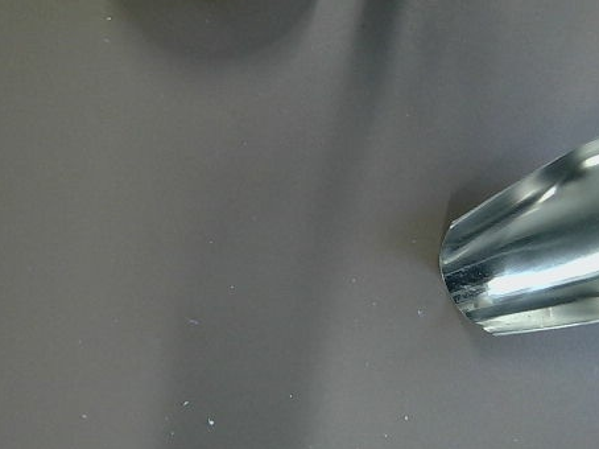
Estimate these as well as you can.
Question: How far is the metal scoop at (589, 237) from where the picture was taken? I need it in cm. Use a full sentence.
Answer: Relative to the camera, the metal scoop at (589, 237) sits at a depth of 33.3 centimetres.

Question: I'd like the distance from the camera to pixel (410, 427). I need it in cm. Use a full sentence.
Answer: The z-distance from the camera to pixel (410, 427) is 35.7 centimetres.

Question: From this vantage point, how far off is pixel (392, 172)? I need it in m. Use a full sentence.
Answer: The distance from the camera to pixel (392, 172) is 0.371 metres.

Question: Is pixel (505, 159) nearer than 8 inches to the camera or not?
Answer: No

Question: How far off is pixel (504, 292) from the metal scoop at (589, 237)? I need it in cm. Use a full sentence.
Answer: Between the metal scoop at (589, 237) and pixel (504, 292), the distance is 5.5 centimetres.

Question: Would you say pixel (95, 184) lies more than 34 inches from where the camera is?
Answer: No

